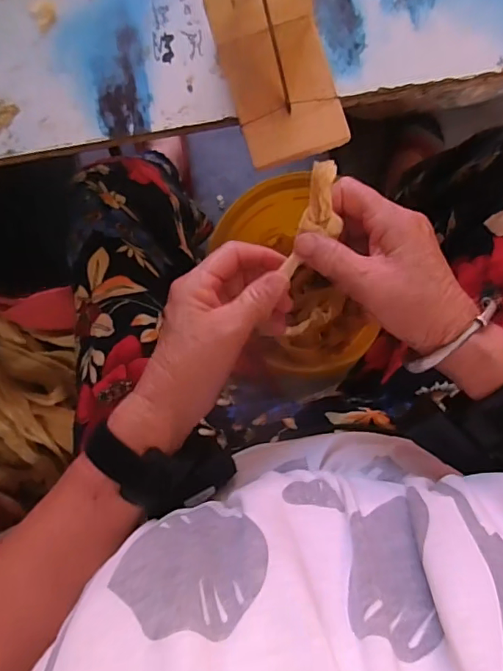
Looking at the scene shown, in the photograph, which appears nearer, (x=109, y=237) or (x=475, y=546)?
(x=475, y=546)

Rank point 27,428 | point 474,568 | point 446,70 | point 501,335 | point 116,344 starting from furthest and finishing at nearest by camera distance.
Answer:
1. point 27,428
2. point 116,344
3. point 446,70
4. point 501,335
5. point 474,568

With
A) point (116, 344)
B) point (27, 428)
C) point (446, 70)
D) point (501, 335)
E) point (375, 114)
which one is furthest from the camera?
point (375, 114)

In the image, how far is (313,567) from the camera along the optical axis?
9.62 inches

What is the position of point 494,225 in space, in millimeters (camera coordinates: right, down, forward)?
(202, -91, 403)

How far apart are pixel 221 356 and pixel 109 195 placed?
21.3cm

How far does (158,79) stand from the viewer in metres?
0.38

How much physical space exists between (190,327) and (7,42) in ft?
0.94

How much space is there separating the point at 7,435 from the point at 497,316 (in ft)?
1.99

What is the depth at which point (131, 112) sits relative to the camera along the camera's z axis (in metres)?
0.38

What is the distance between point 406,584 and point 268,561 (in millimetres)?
68

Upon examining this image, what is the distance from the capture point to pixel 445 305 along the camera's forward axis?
0.959 ft

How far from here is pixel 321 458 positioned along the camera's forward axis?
14.43 inches

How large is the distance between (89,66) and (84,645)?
38.7 centimetres

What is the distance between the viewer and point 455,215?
0.47 m

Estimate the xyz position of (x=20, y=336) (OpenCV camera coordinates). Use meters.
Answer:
(-0.315, 0.002, 0.682)

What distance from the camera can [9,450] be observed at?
69.8 centimetres

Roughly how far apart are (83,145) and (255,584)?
1.092ft

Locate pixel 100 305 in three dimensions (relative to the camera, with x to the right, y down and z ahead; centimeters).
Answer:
(-13.3, -2.7, 44.1)

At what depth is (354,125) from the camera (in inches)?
33.03

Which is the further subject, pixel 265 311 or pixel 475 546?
pixel 265 311

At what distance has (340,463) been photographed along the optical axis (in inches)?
14.14

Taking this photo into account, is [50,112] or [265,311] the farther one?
[50,112]
